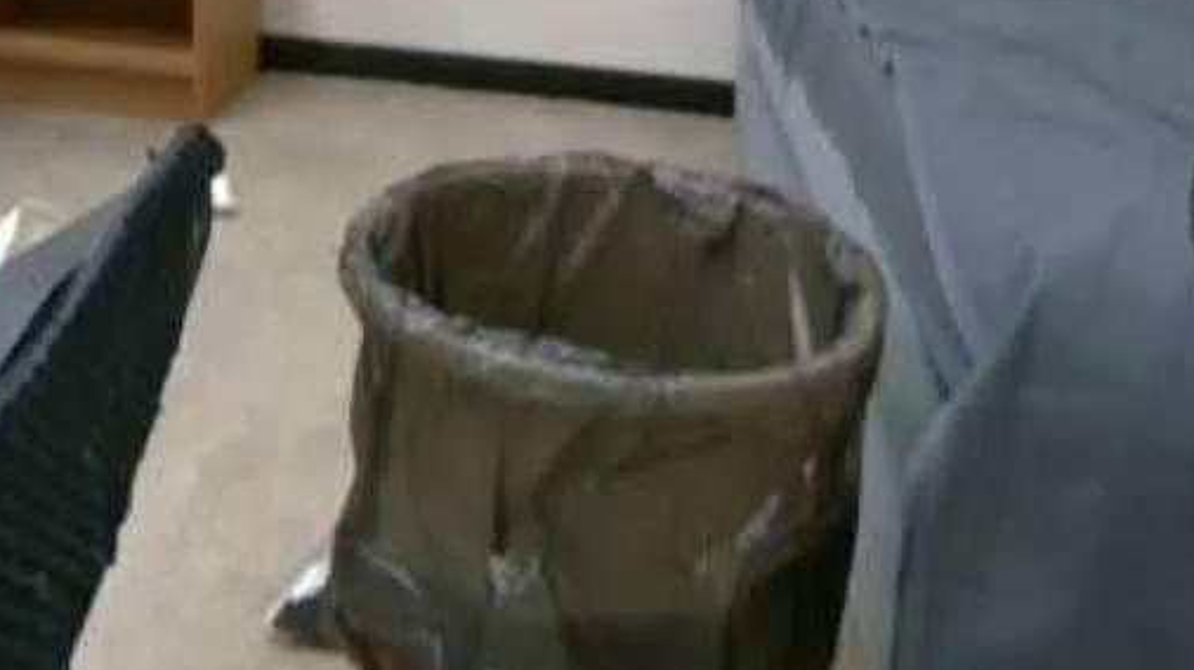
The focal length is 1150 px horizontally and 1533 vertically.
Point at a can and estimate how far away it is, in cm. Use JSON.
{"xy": [598, 543], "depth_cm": 43.5}
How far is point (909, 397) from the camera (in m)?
0.55
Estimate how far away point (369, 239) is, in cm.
52.9
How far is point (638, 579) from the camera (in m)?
0.44
